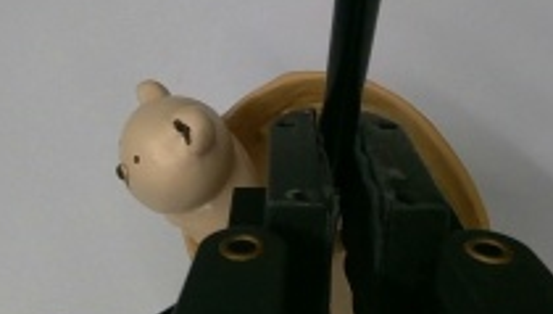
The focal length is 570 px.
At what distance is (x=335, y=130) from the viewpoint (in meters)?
0.095

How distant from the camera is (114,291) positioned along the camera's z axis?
220 mm

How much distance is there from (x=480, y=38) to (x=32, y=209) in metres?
0.200

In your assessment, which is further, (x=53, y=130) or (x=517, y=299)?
(x=53, y=130)

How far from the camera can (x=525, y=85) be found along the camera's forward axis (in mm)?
214

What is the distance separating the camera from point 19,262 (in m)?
0.238

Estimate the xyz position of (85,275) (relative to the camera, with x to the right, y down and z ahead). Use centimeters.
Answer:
(-7.5, 4.6, 22.7)

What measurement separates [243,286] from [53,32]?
260mm

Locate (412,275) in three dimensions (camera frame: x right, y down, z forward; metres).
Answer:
(0.018, 0.016, 0.077)

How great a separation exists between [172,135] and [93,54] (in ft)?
0.575

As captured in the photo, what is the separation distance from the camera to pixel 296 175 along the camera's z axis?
0.279 feet

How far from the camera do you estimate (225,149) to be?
125 mm

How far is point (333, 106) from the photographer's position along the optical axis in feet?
0.305

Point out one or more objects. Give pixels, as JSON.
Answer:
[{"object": "black pen", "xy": [348, 48]}]

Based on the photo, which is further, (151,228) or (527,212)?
(151,228)

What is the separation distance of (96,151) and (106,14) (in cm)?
7.7

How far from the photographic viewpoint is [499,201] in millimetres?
199

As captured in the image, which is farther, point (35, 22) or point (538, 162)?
point (35, 22)
